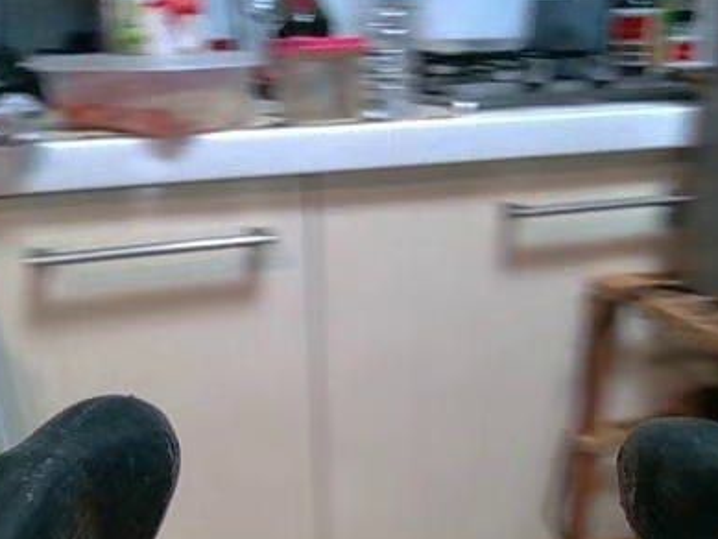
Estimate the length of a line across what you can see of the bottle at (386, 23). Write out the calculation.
Actual span ≈ 4.3 cm
Endpoints: (364, 23), (414, 23)
Span in the image = 414 − 364 = 50 px
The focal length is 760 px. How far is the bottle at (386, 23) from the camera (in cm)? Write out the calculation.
Distance = focal length × actual span ÷ span in the image = 760 × 4.3 ÷ 50 = 65.4 cm
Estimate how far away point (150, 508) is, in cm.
9.6
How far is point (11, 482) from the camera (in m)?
0.072
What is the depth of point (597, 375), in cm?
79.2
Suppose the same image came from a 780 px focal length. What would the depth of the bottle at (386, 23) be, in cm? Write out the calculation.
Distance = focal length × actual span ÷ span in the image = 780 × 4.3 ÷ 50 = 67.1 cm
